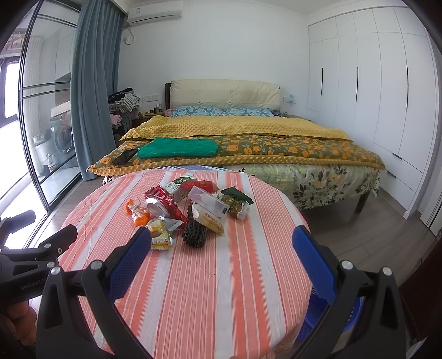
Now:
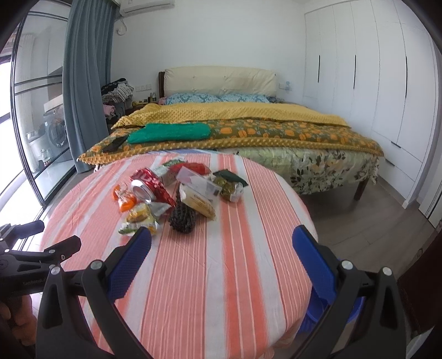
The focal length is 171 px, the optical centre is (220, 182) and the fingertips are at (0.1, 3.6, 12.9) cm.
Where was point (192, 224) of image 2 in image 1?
[203, 239]
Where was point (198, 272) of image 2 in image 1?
[209, 282]
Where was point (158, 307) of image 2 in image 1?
[173, 313]
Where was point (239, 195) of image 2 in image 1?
[246, 213]
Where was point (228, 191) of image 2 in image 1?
[235, 209]
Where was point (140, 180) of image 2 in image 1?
[154, 198]
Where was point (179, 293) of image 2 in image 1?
[191, 301]
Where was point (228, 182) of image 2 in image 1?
[235, 201]
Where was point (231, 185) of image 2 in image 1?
[238, 204]
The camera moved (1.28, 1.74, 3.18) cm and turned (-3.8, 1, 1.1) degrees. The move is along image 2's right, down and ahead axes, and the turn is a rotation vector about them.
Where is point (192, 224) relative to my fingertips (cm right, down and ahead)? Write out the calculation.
In image 1: (203, 239)
Lens distortion: small
Corrected for the turn = (203, 239) rotated by (3.8, -1, -1.1) degrees = (201, 227)
Parallax in x = 201 − 192 = 9 px, too small to triangulate
Depth ≈ 27.8 cm
Right of the camera ≈ -4.7 cm
Down from the camera ≈ 7.0 cm
Offset = (right, down, depth) − fingertips = (-4.7, 7.0, 27.8) − (0.1, 3.6, 12.9) = (-4.8, 3.4, 14.9) cm
Would closing now pinch that exact spot? no
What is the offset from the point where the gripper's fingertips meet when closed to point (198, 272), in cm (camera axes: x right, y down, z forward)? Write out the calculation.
In image 1: (209, 282)
Lens distortion: too large to triangulate
Depth ≈ 23.5 cm
Right of the camera ≈ -3.4 cm
Down from the camera ≈ 13.8 cm
Offset = (right, down, depth) − fingertips = (-3.4, 13.8, 23.5) − (0.1, 3.6, 12.9) = (-3.5, 10.2, 10.6) cm
Would closing now pinch that exact spot? no
